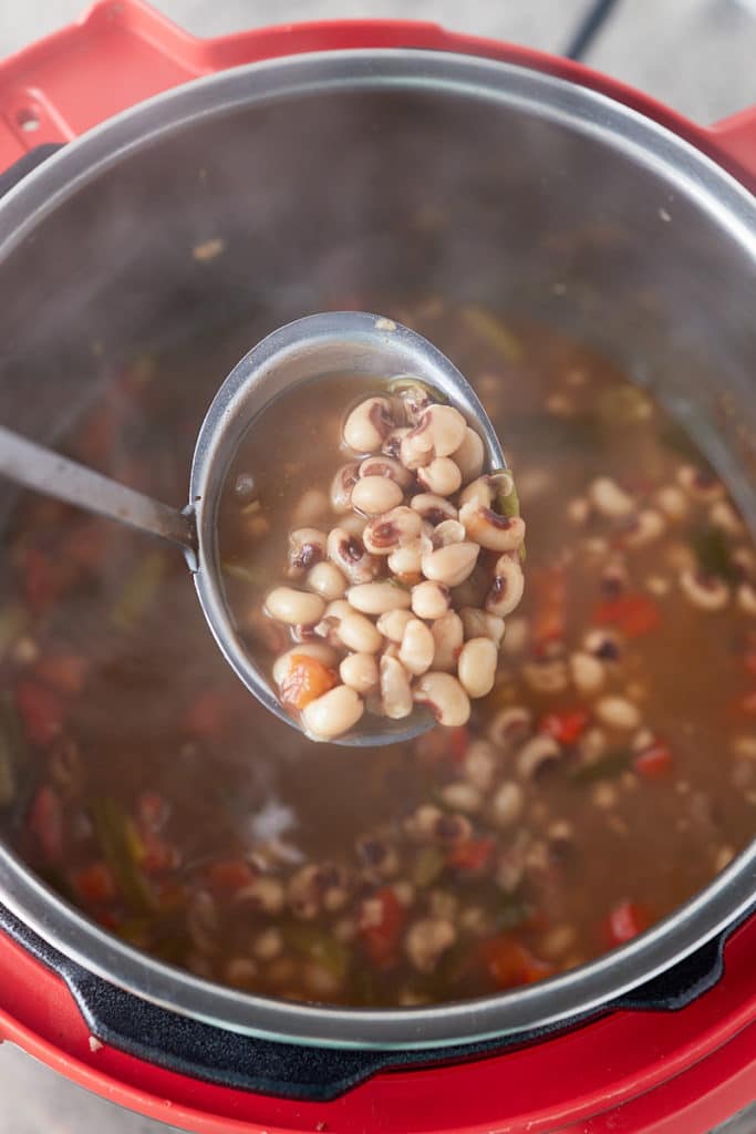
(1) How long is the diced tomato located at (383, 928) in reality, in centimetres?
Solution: 2 centimetres
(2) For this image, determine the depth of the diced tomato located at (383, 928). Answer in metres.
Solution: 0.40 metres
